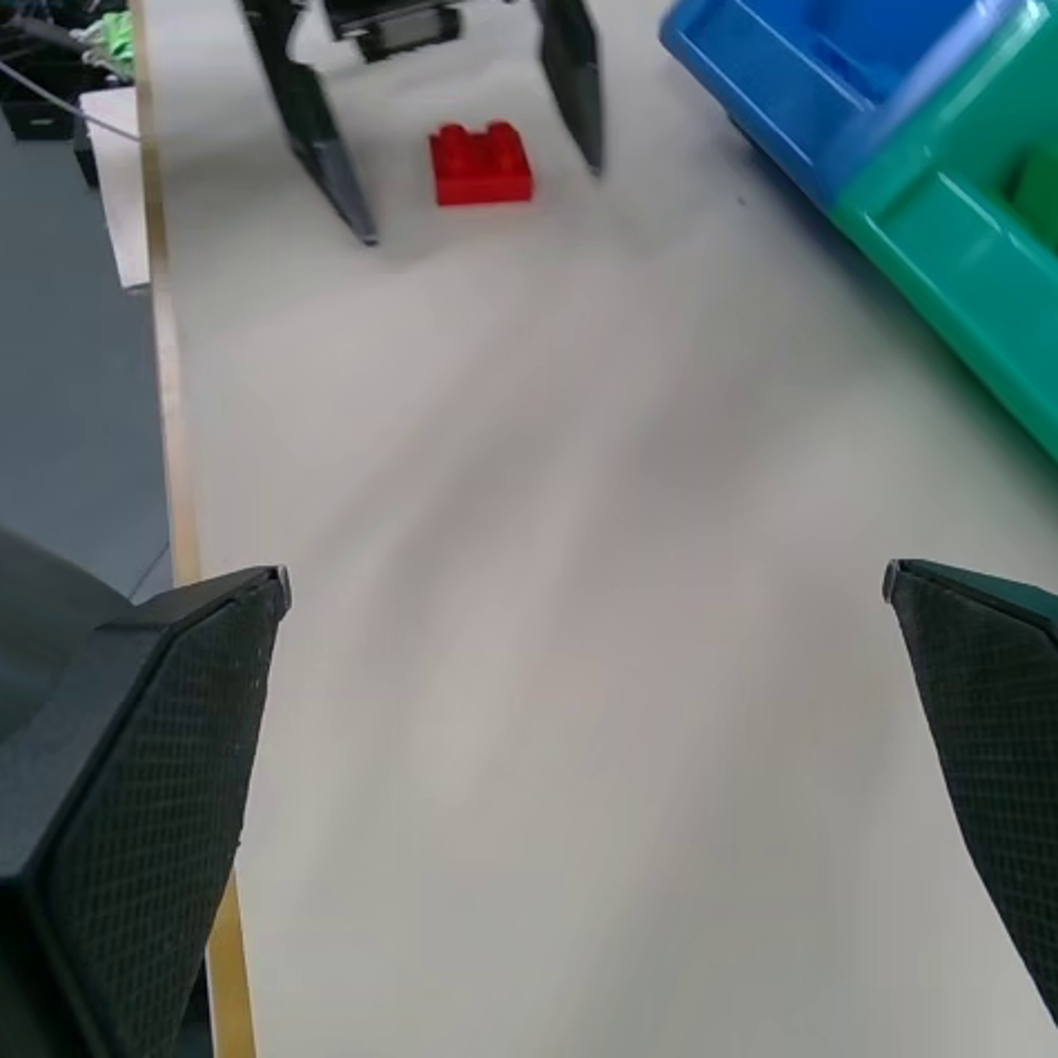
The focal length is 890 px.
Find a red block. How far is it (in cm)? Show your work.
Location: (482, 168)
Endpoints: (432, 168), (527, 159)
Size in pixels = √((527 - 432)² + (168 - 159)²) = 95 px
Actual size ≈ 3.1 cm
Distance = focal length · actual size / size in pixels = 890 · 3.1 / 95 = 29.0 cm
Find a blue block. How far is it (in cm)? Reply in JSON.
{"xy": [818, 72], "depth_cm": 25.7}
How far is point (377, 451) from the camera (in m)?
0.22
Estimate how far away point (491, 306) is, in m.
0.26
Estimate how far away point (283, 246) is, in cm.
27.3
